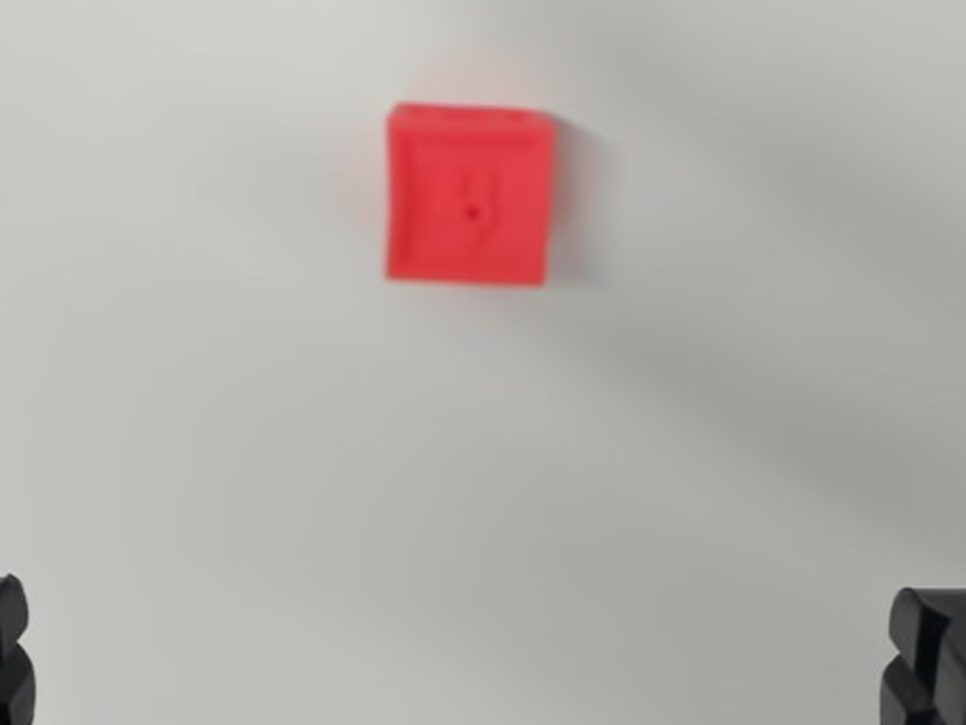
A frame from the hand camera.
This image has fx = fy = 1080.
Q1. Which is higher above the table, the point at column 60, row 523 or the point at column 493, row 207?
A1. The point at column 493, row 207 is higher.

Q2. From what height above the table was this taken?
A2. The camera is at 394 millimeters.

